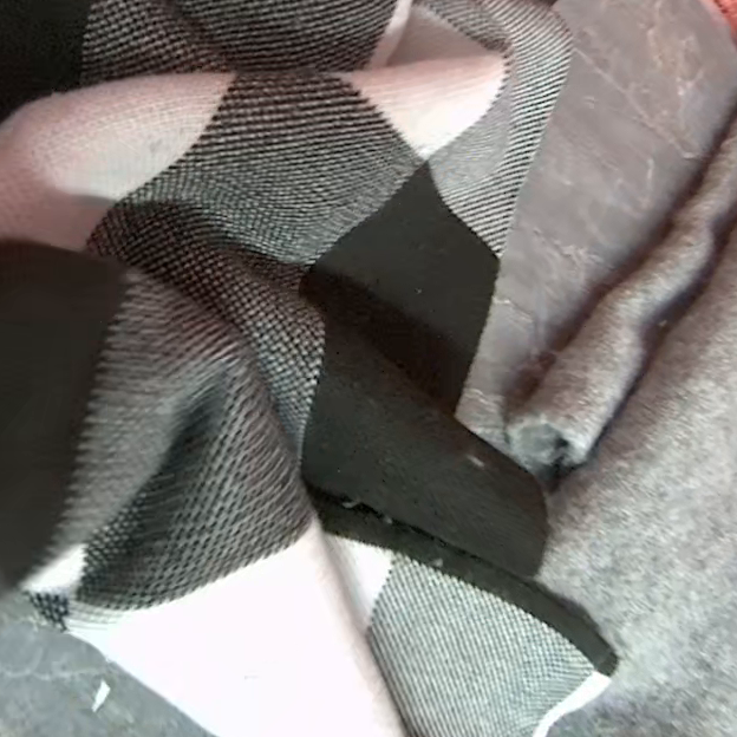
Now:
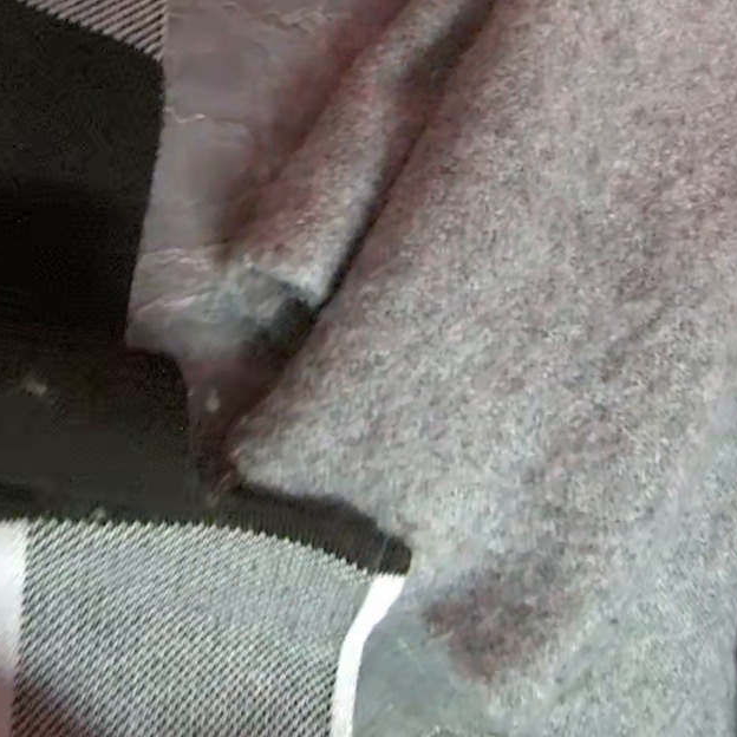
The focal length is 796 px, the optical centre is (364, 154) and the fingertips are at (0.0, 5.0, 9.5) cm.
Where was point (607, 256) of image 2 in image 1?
out of view
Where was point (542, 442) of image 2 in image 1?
[708, 613]
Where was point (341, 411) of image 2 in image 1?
[596, 545]
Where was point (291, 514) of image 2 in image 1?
[552, 607]
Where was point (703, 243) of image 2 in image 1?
out of view
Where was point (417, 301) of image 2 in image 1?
[655, 483]
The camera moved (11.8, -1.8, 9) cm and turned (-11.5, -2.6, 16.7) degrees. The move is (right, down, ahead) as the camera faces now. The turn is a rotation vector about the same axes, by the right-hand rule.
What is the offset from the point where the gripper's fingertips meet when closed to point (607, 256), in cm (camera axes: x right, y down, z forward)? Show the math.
Same point in image 1: out of view, so can't triangulate
Estimated depth: about 21.9 cm
Right of the camera: about 6.7 cm
Down from the camera: about 2.6 cm
From the fingertips = (right, down, depth) - fingertips = (6.7, 2.6, 21.9) - (0.0, 5.0, 9.5) = (6.7, -2.4, 12.4) cm
Between the fingers? no
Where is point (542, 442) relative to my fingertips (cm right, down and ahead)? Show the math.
Same point in image 1: (708, 613)
Lens distortion: small
Corrected for the turn = (708, 613) rotated by (11.5, 2.6, -16.7) degrees = (813, 317)
Disparity in x = 813 - 542 = 271 px
Pixels from centre = 813 - 364 = 449 px
Depth = (focal length * move right - pixels from centre * move ahead) / disparity = (796 * 11.8 - 449 * 9) / 271 = (9392.8 - 4041) / 271 = 5351.8 / 271 = 19.7 cm
Right of the camera: about 4.4 cm
Down from the camera: about 6.7 cm
From the fingertips = (right, down, depth) - fingertips = (4.4, 6.7, 19.7) - (0.0, 5.0, 9.5) = (4.4, 1.7, 10.2) cm
Between the fingers? no
